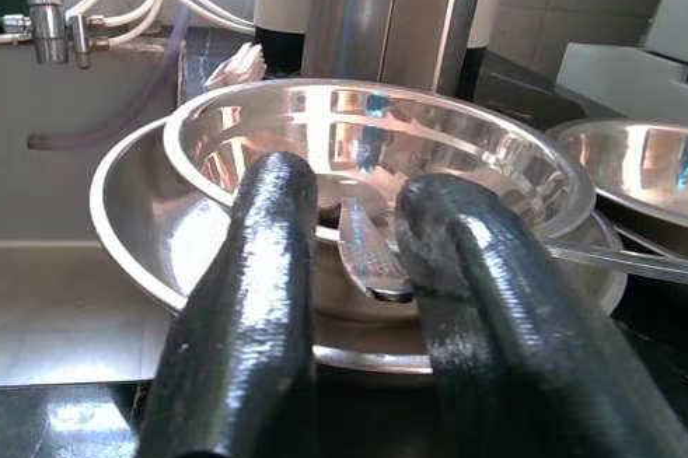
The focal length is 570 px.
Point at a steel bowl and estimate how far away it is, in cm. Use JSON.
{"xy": [367, 135], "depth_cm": 22.8}
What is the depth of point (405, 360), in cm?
12.9
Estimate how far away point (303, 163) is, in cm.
10.1
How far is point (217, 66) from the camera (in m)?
0.43
